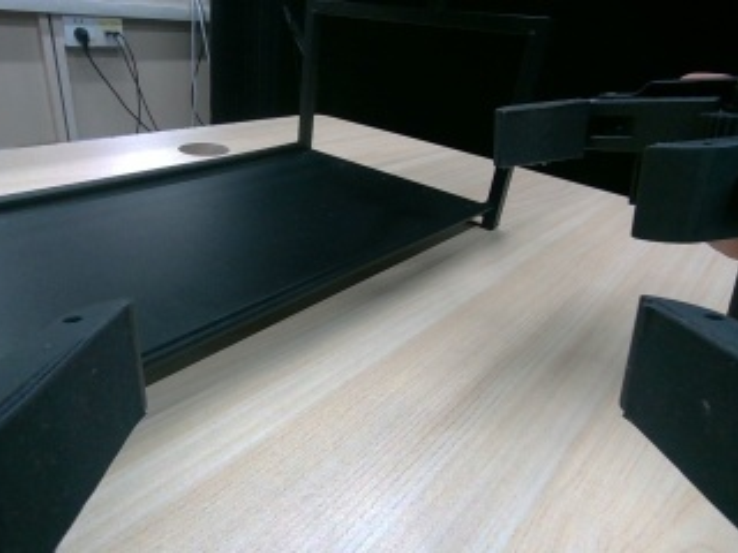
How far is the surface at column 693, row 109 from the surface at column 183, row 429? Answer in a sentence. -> That's roughly 0.229 m.
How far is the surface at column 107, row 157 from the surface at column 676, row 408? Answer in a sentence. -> That's roughly 0.475 m.
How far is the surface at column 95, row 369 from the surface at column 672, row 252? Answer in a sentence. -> That's roughly 0.410 m.
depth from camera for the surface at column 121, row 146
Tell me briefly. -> Around 0.478 m.
